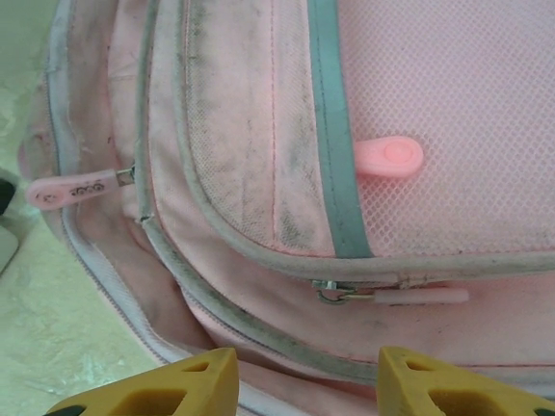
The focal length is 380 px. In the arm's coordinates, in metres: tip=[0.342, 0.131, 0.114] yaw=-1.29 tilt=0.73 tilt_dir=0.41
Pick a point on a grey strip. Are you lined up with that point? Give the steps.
Grey strip: at (337, 159)
Going straight down, the gripper lands at: (318, 357)
Gap right in the picture ≈ 0.009 m
Gap up in the picture ≈ 0.055 m
Picture right, in the arm's axes = (cos(yaw), sin(yaw)) = (cos(-1.29), sin(-1.29)) = (0.277, -0.961)
Picture up, in the arm's axes = (-sin(yaw), cos(yaw)) = (0.961, 0.277)
Move = gap right × picture right + gap up × picture up = 0.009 × (0.277, -0.961) + 0.055 × (0.961, 0.277) = (0.055, 0.007) m
Goal = tip + move = (0.342, 0.131) + (0.055, 0.007) = (0.397, 0.138) m
Distance to move = √(0.055² + 0.007²) = 0.055 m
Lined up (within 0.02 m)? 0.055 ≥ 0.02, so no
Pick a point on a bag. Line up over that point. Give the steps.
Bag: at (364, 175)
Going straight down, the gripper lands at: (318, 357)
Gap right in the picture ≈ 0.016 m
Gap up in the picture ≈ 0.053 m
Picture right, in the arm's axes = (cos(yaw), sin(yaw)) = (cos(-1.29), sin(-1.29)) = (0.277, -0.961)
Picture up, in the arm's axes = (-sin(yaw), cos(yaw)) = (0.961, 0.277)
Move = gap right × picture right + gap up × picture up = 0.016 × (0.277, -0.961) + 0.053 × (0.961, 0.277) = (0.055, -0.001) m
Goal = tip + move = (0.342, 0.131) + (0.055, -0.001) = (0.397, 0.130) m
Distance to move = √(0.055² + (-0.001)²) = 0.055 m
Lined up before moving (within 0.02 m)? 0.055 ≥ 0.02, so no
